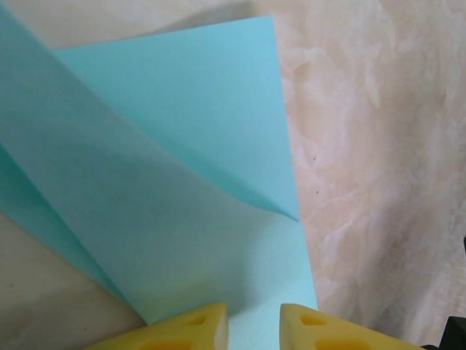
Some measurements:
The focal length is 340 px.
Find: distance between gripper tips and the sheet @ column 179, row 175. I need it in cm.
4.5

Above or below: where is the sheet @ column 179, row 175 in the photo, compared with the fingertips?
above

